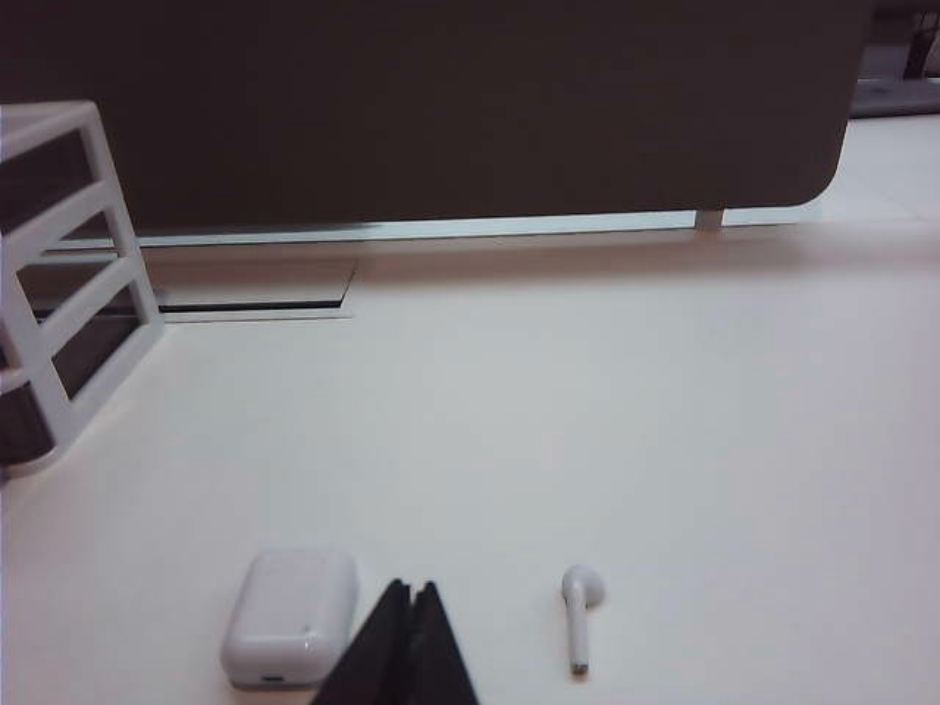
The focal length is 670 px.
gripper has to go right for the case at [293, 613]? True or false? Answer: False
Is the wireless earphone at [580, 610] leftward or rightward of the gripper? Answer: The wireless earphone at [580, 610]? right.
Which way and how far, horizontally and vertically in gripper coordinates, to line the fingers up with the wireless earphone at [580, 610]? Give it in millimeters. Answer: Go 47 mm to the right and 141 mm down.
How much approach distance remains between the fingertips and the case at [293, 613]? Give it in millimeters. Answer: Something like 96 mm.
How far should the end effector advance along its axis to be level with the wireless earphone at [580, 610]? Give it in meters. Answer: Something like 0.109 m.
